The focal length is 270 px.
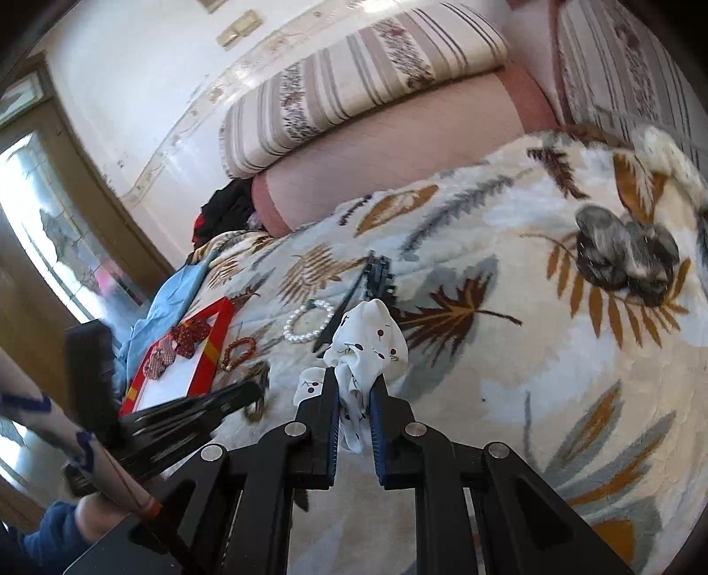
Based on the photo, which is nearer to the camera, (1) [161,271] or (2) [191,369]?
(2) [191,369]

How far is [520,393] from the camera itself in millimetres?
140

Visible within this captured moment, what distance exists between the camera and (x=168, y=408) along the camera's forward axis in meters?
0.184

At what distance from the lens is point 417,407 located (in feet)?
0.578

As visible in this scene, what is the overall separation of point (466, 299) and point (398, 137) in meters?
0.433

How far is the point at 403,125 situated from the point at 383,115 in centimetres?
4.8

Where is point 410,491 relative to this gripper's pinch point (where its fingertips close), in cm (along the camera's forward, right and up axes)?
(0.3, 3.5, -7.4)

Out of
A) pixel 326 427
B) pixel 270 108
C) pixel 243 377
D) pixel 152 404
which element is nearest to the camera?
pixel 326 427

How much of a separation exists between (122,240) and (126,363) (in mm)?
885

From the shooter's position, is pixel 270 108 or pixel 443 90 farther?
pixel 270 108

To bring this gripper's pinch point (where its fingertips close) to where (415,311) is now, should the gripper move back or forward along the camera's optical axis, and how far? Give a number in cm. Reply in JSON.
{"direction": "forward", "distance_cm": 12.0}

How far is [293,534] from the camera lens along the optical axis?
0.449ft

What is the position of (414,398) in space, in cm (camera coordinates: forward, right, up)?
(18.3, 4.6, -6.6)

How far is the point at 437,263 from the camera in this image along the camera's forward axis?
0.277m

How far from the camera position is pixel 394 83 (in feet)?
1.259

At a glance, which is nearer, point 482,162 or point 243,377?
point 243,377

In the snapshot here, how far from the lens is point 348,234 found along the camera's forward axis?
441 mm

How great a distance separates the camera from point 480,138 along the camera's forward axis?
42.7 centimetres

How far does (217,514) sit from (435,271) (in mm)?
270

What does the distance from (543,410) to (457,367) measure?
0.237 ft

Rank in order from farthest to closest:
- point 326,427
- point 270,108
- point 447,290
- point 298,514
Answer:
1. point 270,108
2. point 447,290
3. point 298,514
4. point 326,427

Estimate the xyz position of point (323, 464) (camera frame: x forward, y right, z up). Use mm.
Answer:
(66, -7, -44)

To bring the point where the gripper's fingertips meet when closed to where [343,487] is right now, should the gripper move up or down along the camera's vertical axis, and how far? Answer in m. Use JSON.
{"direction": "down", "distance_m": 0.085}

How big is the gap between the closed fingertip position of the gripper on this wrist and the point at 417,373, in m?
0.087

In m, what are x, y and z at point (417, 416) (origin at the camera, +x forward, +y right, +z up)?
(0.170, 0.046, -0.076)

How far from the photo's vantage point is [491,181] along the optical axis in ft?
1.107

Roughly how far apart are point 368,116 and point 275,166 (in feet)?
0.876
